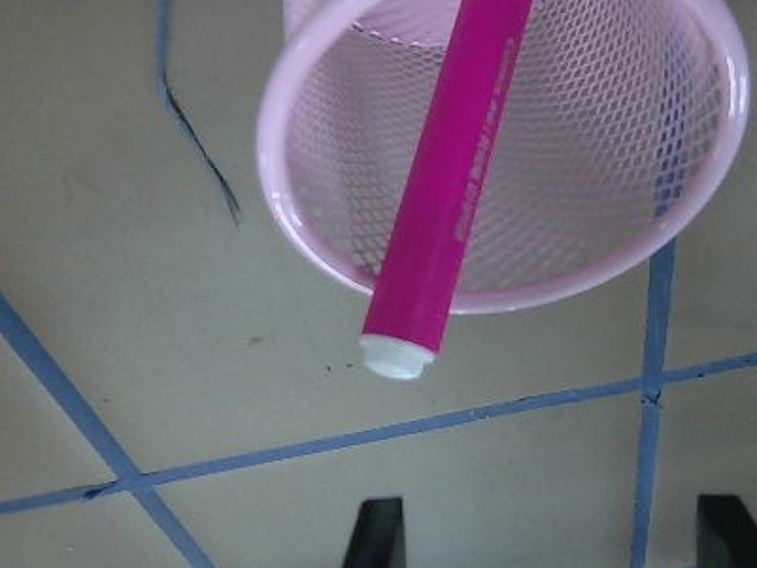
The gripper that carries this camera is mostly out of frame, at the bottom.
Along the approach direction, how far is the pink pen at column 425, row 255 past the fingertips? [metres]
0.011 metres
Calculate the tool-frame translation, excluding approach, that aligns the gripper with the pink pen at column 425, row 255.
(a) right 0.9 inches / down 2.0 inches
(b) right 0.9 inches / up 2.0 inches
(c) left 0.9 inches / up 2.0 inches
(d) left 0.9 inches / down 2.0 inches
c
